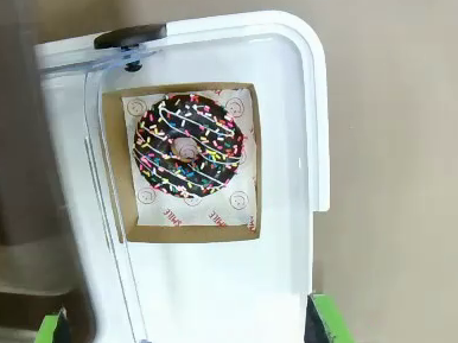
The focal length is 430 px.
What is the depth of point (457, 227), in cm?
39.0
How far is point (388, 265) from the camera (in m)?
0.417
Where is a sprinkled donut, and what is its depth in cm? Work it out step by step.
Pixel: (190, 140)
Edges: (136, 129), (239, 163)
Span in the image = √((239 - 136)² + (163 - 129)²) = 108 px
Physical span ≈ 9.1 cm
Distance from the camera = focal length × physical span / span in the image = 430 × 9.1 / 108 = 36.2 cm
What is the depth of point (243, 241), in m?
0.422
